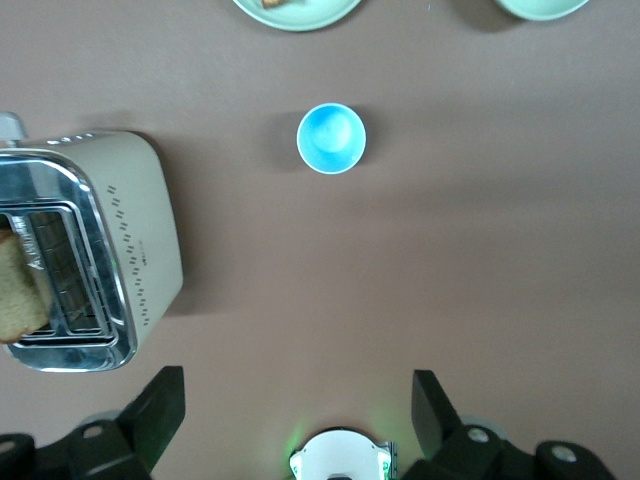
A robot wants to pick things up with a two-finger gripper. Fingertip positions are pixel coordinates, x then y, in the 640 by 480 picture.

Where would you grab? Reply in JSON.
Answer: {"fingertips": [[295, 141], [366, 144]]}

